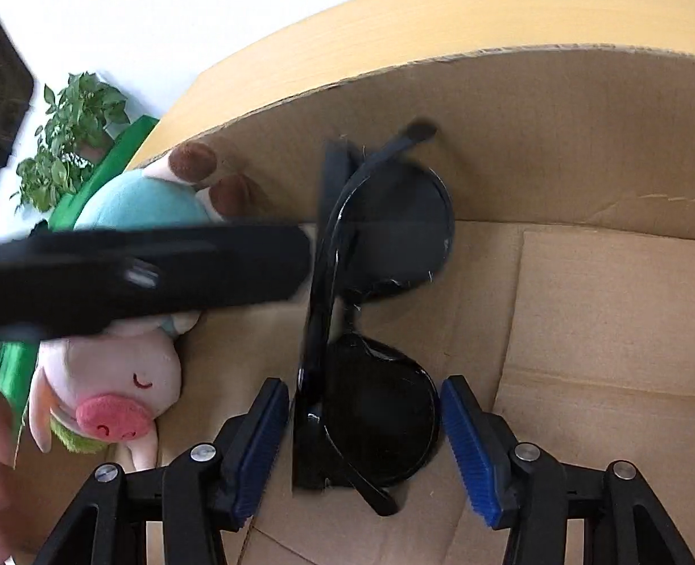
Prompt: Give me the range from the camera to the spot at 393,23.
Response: Approximately 11.2in.

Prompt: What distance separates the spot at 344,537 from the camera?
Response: Approximately 3.9in.

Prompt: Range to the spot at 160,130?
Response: Approximately 21.0in.

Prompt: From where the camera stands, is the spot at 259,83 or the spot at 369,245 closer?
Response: The spot at 369,245.

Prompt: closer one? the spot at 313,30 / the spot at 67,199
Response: The spot at 313,30.

